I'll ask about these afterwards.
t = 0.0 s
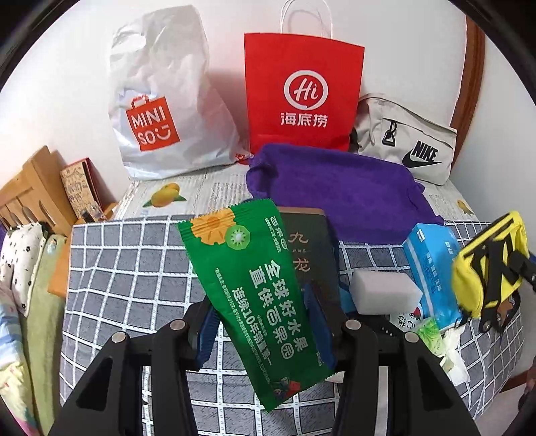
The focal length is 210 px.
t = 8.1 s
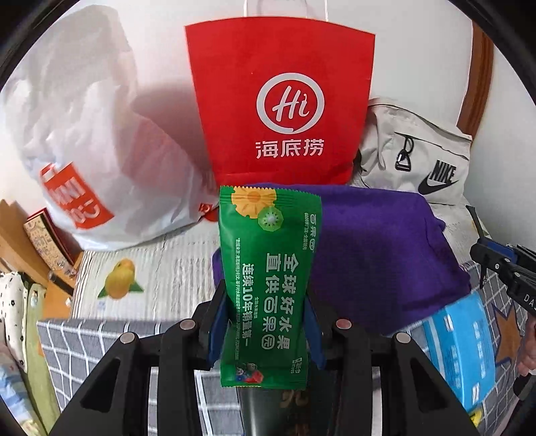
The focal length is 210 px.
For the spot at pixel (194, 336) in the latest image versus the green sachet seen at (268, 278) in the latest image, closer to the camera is the spot at pixel (194, 336) in the latest image.
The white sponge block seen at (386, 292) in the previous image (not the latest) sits 18.9 centimetres from the camera.
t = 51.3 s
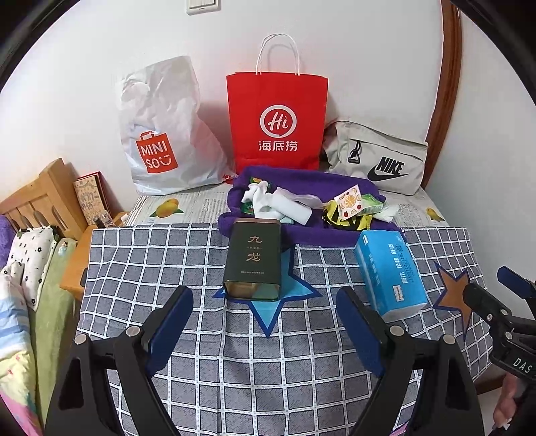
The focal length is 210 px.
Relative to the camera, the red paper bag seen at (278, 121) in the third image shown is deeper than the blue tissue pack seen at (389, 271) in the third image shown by 15.3 centimetres.
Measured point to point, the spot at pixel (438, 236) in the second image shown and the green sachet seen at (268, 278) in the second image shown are 31.6 centimetres apart.
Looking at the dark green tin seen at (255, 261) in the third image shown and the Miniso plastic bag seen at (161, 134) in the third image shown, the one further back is the Miniso plastic bag.
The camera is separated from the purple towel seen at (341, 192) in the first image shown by 35.5 centimetres.
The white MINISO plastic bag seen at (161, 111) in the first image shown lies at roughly 25.1 centimetres from the camera.
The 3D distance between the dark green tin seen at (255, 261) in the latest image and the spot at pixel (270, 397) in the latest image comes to 19.2 centimetres.
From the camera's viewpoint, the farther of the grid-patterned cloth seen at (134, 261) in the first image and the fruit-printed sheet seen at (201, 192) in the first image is the fruit-printed sheet.
